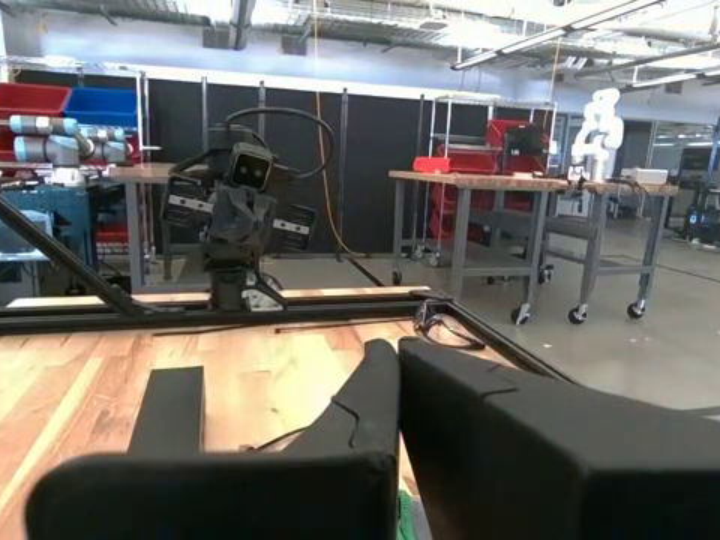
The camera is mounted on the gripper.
depth excess of the spot at column 186, row 57 over the spot at column 303, row 372 (feet):
13
Euclidean the spot at column 497, row 204–the spot at column 186, row 57 (feet):
11
the spot at column 497, row 231-the spot at column 0, row 267 closer to camera:
spot at column 0, row 267
depth of the spot at column 497, row 204 (feet):
12
the spot at column 572, row 60 depth value (feet):
17
the spot at column 555, row 359 z distance from camera (feet):
9
